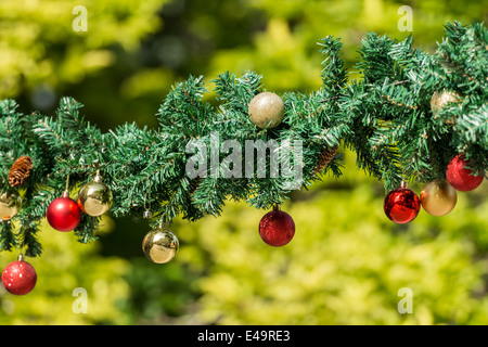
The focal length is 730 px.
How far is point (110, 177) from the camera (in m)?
1.26
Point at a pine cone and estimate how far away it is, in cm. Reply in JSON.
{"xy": [20, 170], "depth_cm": 125.0}
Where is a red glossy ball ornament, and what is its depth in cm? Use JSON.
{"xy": [401, 205], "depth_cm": 116.7}
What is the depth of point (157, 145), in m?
1.20
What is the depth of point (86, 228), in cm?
129.2
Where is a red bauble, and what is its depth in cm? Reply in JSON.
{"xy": [277, 228], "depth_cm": 121.9}
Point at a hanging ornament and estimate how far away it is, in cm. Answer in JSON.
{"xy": [94, 197], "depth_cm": 117.1}
